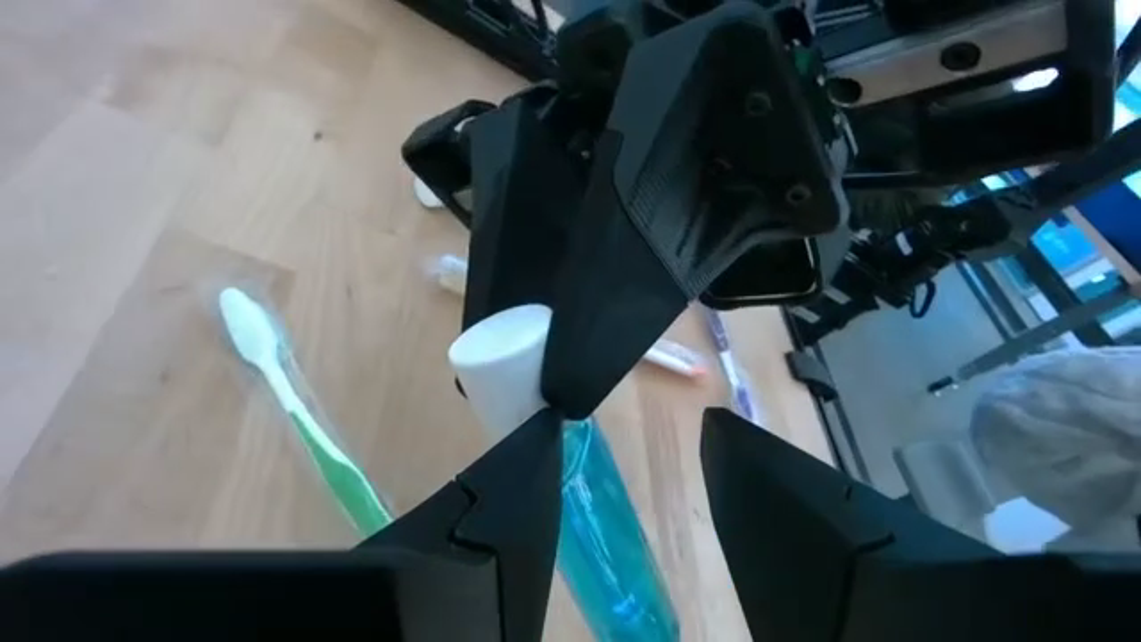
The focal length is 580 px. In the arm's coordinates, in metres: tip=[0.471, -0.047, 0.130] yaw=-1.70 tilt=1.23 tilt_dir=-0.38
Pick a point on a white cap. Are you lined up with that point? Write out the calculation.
White cap: at (496, 350)
Going straight down, the gripper lands at: (588, 459)
Gap right in the picture ≈ -0.027 m
Gap up in the picture ≈ 0.009 m
Picture right, in the arm's axes = (cos(yaw), sin(yaw)) = (cos(-1.70), sin(-1.70)) = (-0.129, -0.992)
Picture up, in the arm's axes = (-sin(yaw), cos(yaw)) = (0.992, -0.129)
Move = gap right · picture right + gap up · picture up = -0.027 · (-0.129, -0.992) + 0.009 · (0.992, -0.129) = (0.012, 0.026) m
Goal = tip + move = (0.471, -0.047) + (0.012, 0.026) = (0.483, -0.021) m
Length of the move = √(0.012² + 0.026²) = 0.029 m
Lined up (within 0.02 m)? 0.029 ≥ 0.02, so no
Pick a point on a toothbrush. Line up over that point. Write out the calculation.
Toothbrush: at (255, 336)
Going straight down, the gripper lands at: (588, 459)
Gap right in the picture ≈ -0.073 m
Gap up in the picture ≈ 0.078 m
Picture right, in the arm's axes = (cos(yaw), sin(yaw)) = (cos(-1.70), sin(-1.70)) = (-0.129, -0.992)
Picture up, in the arm's axes = (-sin(yaw), cos(yaw)) = (0.992, -0.129)
Move = gap right · picture right + gap up · picture up = -0.073 · (-0.129, -0.992) + 0.078 · (0.992, -0.129) = (0.087, 0.062) m
Goal = tip + move = (0.471, -0.047) + (0.087, 0.062) = (0.558, 0.015) m
Length of the move = √(0.087² + 0.062²) = 0.107 m
Lined up before the move (within 0.02 m)? 0.107 ≥ 0.02, so no
